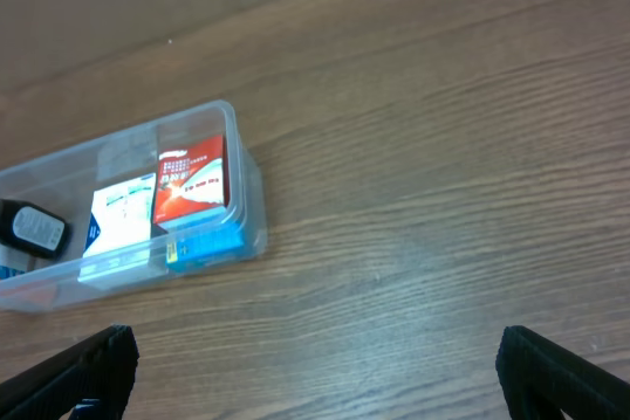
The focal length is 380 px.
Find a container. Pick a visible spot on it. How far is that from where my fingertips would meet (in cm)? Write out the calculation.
Where the fingertips would meet: at (310, 347), depth ≈ 9.5 cm
Container: at (55, 180), depth ≈ 41.2 cm
Forward = object depth - fingertip depth = 41.2 - 9.5 = 31.7 cm
Right of the fingertips ≈ -27.9 cm
Down from the fingertips ≈ -6.4 cm
Total distance = √(forward² + right² + down²) = √(31.7² + (-27.9)² + (-6.4)²) = 42.7 cm
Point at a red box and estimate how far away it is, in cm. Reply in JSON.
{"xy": [191, 190], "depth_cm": 35.6}
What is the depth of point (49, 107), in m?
0.599
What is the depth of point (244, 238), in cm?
35.7
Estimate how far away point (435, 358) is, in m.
0.303
